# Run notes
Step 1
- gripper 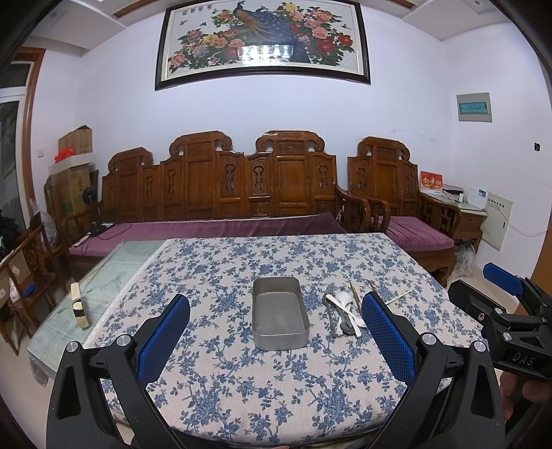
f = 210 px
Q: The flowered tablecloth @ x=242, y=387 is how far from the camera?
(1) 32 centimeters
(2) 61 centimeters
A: 1
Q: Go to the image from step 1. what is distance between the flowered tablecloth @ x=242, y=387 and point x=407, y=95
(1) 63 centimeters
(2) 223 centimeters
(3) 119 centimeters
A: 2
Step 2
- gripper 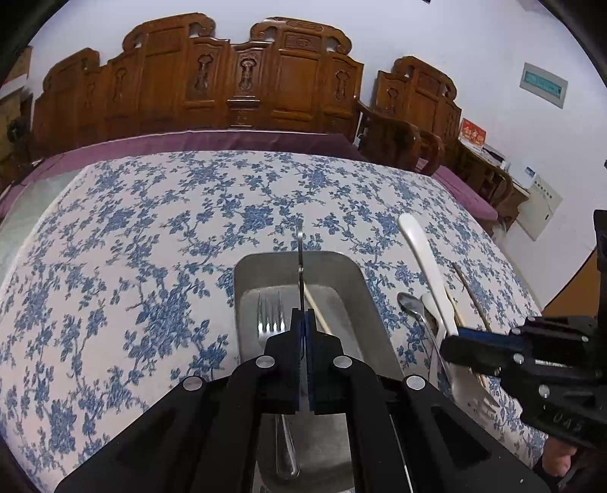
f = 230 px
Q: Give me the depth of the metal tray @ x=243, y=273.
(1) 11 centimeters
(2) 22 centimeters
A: 2
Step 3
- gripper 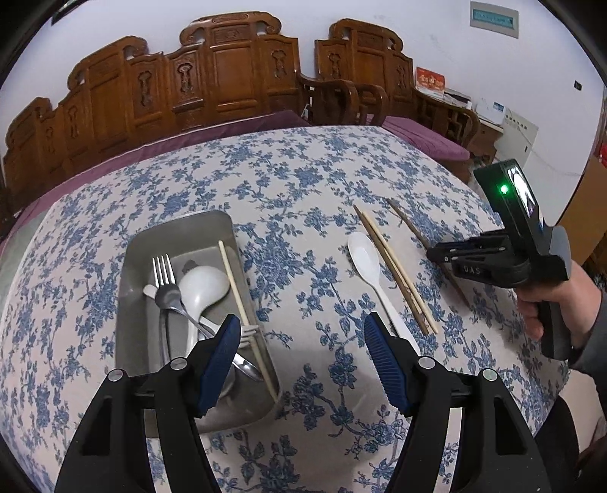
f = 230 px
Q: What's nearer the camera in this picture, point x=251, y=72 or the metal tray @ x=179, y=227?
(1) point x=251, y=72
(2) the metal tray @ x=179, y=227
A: 2
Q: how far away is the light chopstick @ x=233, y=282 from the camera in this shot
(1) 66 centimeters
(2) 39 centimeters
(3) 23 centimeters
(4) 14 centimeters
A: 3
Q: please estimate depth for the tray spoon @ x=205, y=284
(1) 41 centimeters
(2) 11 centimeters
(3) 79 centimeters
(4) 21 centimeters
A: 4
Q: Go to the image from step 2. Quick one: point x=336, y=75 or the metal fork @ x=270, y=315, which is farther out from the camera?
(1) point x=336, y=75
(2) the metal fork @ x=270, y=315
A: 1
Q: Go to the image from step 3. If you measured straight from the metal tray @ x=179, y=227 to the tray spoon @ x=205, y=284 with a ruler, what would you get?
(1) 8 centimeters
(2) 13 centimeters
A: 1
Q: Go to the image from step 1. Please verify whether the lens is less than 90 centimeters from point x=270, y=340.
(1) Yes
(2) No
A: 1
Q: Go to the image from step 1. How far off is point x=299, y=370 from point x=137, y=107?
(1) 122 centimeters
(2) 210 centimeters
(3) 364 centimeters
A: 2
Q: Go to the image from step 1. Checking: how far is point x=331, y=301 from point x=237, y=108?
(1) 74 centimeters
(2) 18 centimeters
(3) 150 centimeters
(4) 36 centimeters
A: 3
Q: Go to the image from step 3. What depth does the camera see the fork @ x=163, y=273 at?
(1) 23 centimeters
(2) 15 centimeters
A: 1
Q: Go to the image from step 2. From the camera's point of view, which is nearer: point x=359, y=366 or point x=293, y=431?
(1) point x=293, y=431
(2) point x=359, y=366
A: 2
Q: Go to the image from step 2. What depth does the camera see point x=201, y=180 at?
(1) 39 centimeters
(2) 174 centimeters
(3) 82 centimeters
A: 1
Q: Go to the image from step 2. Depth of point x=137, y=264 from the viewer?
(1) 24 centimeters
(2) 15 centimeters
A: 1
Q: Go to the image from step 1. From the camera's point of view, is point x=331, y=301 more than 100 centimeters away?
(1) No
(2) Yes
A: 1
